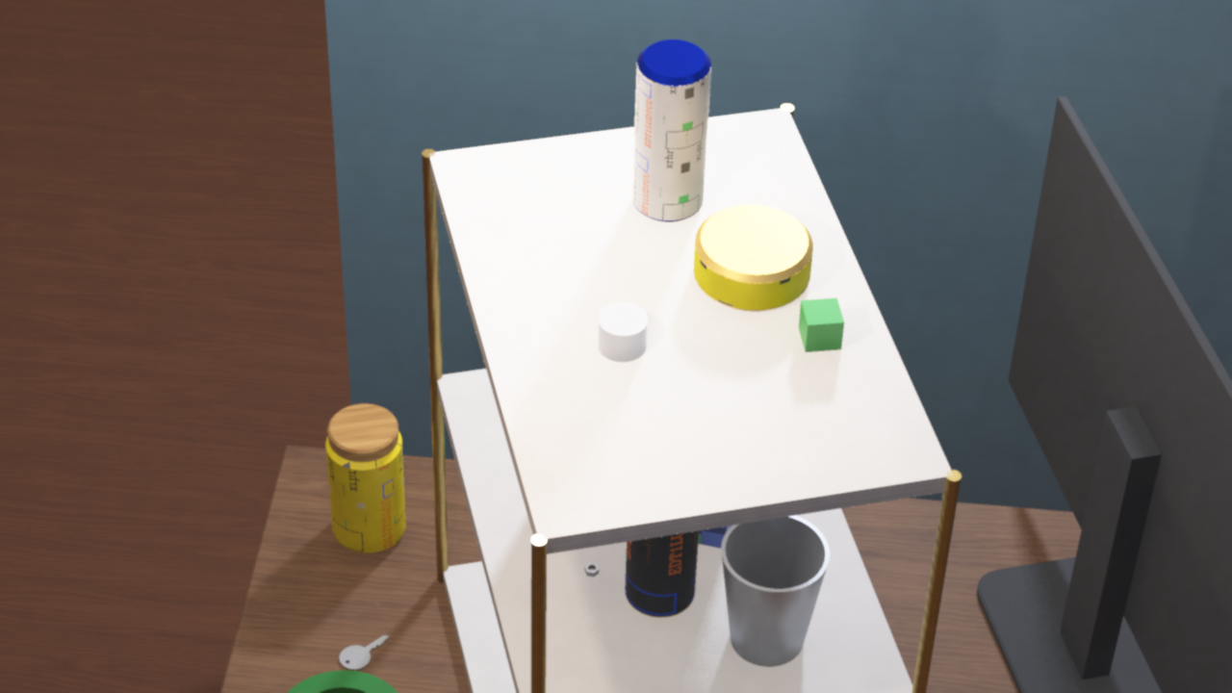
Report the depth value at the cup at (773, 565). Tell me briefly.
Maybe 1.93 m.
Depth of the cap at (622, 332) from the viewer? Tell me briefly.
It's roughly 1.80 m from the lens.
Looking at this photo, what's the depth of the can at (671, 130)? Tell me briefly.
It's about 1.86 m away.
Please tell me the depth of the key at (359, 654) as seen from the camera. Tell me briefly.
Depth: 2.24 m.
